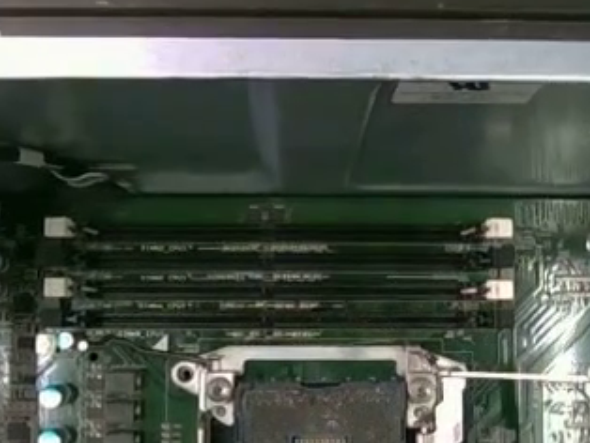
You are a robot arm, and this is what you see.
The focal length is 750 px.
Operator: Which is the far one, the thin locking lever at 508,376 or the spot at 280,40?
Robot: the thin locking lever at 508,376
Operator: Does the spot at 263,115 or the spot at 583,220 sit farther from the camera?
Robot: the spot at 583,220
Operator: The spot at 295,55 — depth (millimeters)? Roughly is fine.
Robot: about 119 millimetres
